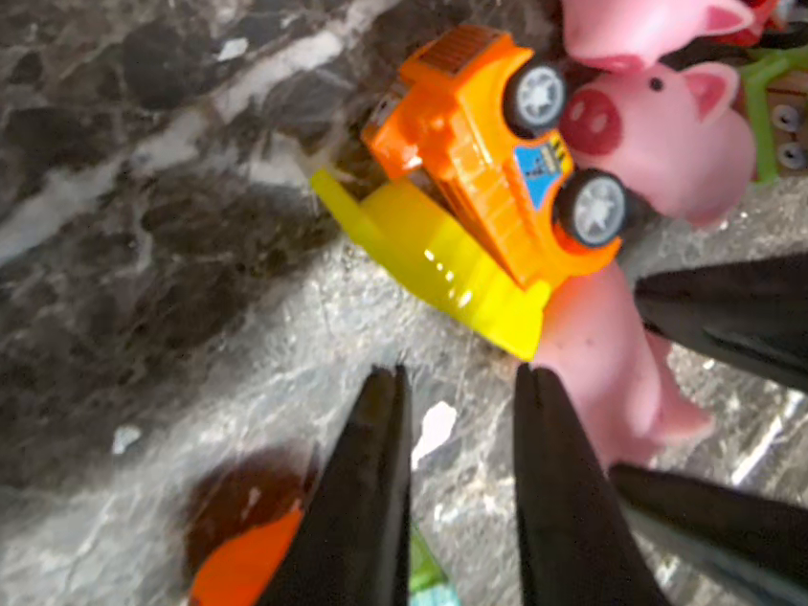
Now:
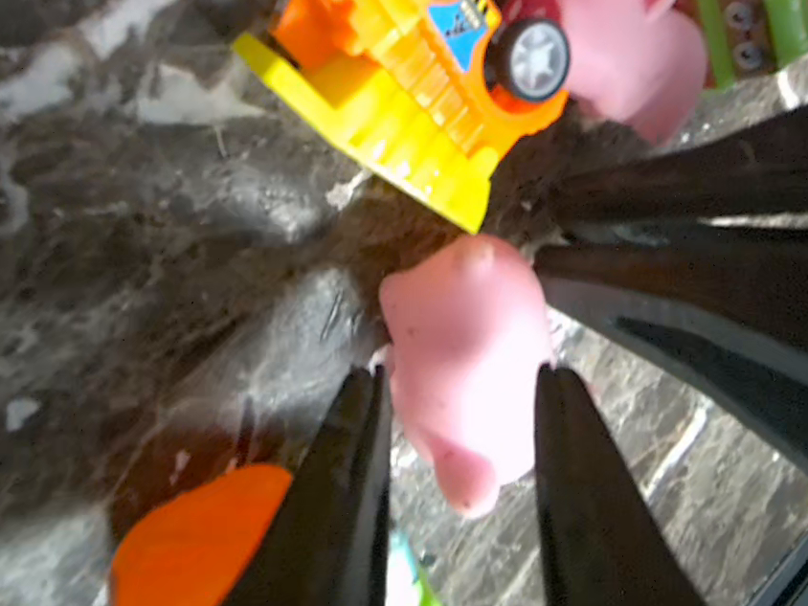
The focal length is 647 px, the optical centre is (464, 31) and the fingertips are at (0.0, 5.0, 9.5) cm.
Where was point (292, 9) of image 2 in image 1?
[389, 124]
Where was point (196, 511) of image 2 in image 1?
[262, 547]
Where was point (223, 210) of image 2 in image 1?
[312, 265]
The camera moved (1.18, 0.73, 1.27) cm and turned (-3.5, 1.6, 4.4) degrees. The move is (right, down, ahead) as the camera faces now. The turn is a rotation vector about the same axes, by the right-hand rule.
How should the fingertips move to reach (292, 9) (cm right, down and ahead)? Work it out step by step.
Same point in image 1: (389, 124)
Lens distortion: small
With the camera's turn undone = (389, 124) rotated by (3.5, -1.6, -4.4) degrees = (377, 90)
Disparity in x = 377 - 292 = 85 px
Pixels from centre = 377 - 464 = -87 px
Depth = (focal length × move right - pixels from centre × move ahead) / disparity = (647 × 1.18 - (-87) × 1.27) / 85 = (763.46 - (-110.49)) / 85 = 873.95 / 85 = 10.3 cm
Right of the camera = (x - centre x) × depth / focal length = (292 - 464) × 10.3 / 647 = -2.7 cm
Down from the camera = (y - centre y) × depth / focal length = (9 - 31) × 10.3 / 647 = -0.4 cm
From the fingertips = (right, down, depth) - fingertips = (-2.7, -0.4, 10.3) - (0.0, 5.0, 9.5) = (-2.7, -5.4, 0.8) cm
Between the fingers? no
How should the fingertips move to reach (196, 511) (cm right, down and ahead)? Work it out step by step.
Same point in image 1: (262, 547)
Lens distortion: small
With the camera's turn undone = (262, 547) rotated by (3.5, -1.6, -4.4) degrees = (289, 503)
Disparity in x = 289 - 196 = 93 px
Pixels from centre = 289 - 464 = -175 px
Depth = (focal length × move right - pixels from centre × move ahead) / disparity = (647 × 1.18 - (-175) × 1.27) / 93 = (763.46 - (-222.25)) / 93 = 985.71 / 93 = 10.6 cm
Right of the camera ≈ -4.4 cm
Down from the camera ≈ 7.4 cm
From the fingertips = (right, down, depth) - fingertips = (-4.4, 7.4, 10.6) - (0.0, 5.0, 9.5) = (-4.4, 2.4, 1.1) cm
Between the fingers? no
